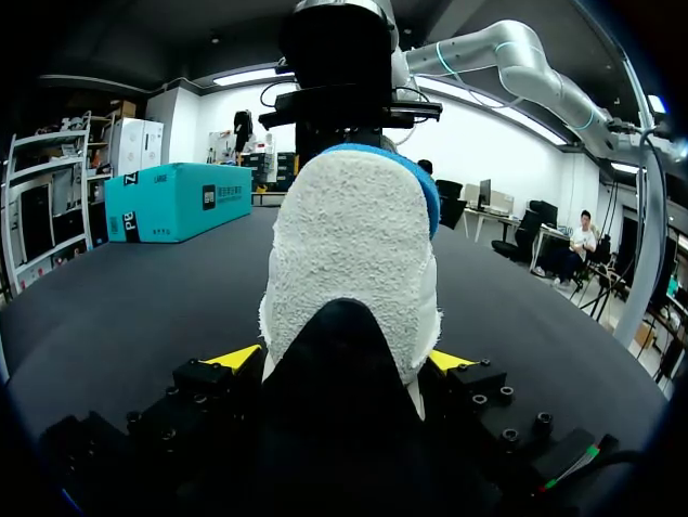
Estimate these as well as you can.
[INFO] front-most of point (x=513, y=270), point (x=234, y=201): Point (x=513, y=270)
[INFO] front-most of point (x=465, y=250), point (x=496, y=217): Point (x=465, y=250)
[INFO] front-most of point (x=186, y=130), point (x=524, y=194): Point (x=186, y=130)
[INFO] depth to point (x=281, y=179): 265 cm
[INFO] 3D distance between point (x=496, y=217) and point (x=186, y=130): 477 cm
